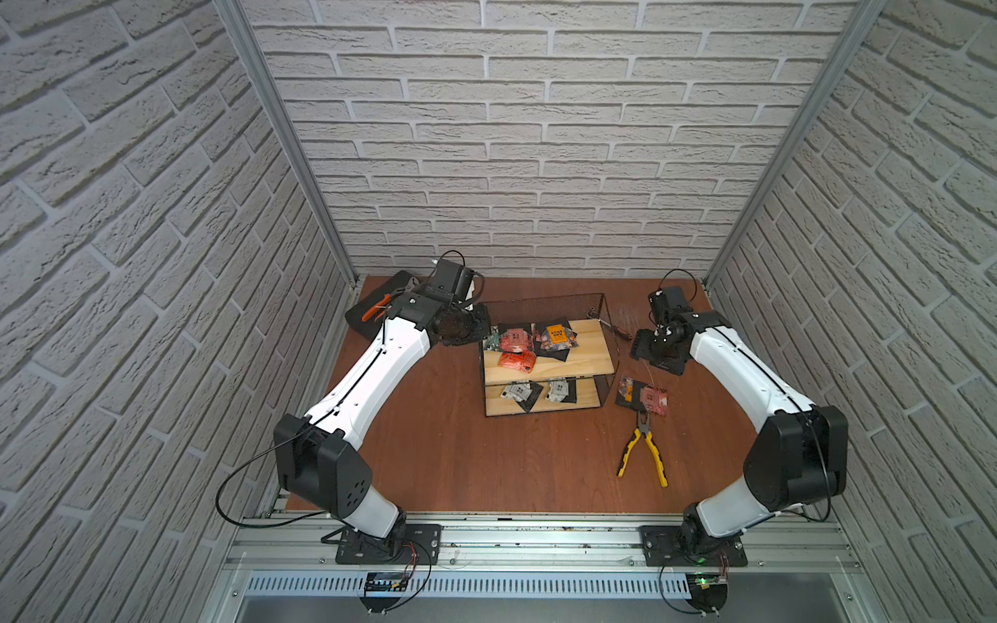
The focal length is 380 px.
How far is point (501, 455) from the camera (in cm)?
87.3
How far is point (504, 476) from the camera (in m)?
0.843
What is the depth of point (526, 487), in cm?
83.5
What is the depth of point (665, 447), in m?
0.884
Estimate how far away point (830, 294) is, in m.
0.797
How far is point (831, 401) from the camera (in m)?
0.795
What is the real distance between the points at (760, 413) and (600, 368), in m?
0.366
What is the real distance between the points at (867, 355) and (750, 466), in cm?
43.7
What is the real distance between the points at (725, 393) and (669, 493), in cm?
32.2
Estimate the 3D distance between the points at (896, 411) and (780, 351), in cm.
29.7
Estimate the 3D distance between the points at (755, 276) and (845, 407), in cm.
40.7
